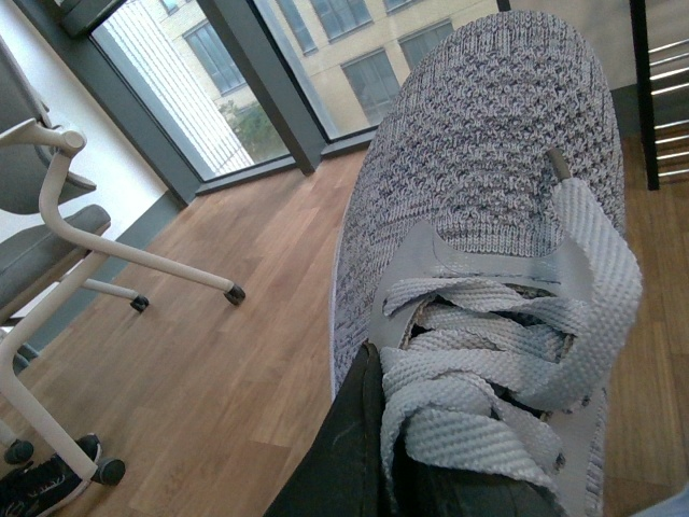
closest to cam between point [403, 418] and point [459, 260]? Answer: point [403, 418]
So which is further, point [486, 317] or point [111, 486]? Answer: point [111, 486]
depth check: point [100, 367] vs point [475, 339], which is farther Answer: point [100, 367]
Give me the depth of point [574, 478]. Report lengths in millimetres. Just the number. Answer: 81
